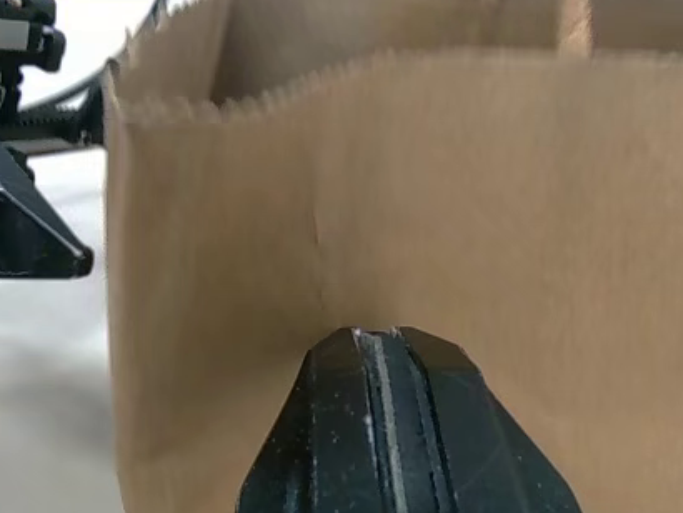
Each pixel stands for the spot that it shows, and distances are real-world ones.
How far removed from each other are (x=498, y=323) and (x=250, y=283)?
36 millimetres

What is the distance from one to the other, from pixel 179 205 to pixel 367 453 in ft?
0.110

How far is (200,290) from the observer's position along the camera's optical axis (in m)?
0.080

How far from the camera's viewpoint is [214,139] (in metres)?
0.072

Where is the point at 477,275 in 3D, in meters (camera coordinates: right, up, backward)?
(0.019, -0.003, -0.092)

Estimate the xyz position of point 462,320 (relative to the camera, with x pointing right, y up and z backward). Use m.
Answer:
(0.017, -0.009, -0.094)

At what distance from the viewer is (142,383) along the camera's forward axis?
0.082 m

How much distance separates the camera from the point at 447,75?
0.268 feet

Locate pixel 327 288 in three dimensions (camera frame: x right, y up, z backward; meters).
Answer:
(-0.002, -0.004, -0.089)

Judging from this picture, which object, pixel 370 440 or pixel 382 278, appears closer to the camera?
pixel 370 440

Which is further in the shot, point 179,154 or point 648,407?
point 648,407

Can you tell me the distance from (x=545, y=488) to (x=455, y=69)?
4.9cm

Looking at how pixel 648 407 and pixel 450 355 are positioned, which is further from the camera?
pixel 648 407

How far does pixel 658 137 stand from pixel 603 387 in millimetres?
38

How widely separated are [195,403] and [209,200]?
0.030m

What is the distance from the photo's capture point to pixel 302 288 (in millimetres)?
88

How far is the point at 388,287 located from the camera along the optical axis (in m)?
0.091

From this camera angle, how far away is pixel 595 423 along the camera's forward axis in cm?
10.4

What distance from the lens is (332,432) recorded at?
2.54 inches

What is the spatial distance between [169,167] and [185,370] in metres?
0.029

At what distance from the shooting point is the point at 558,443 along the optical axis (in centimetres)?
10.4
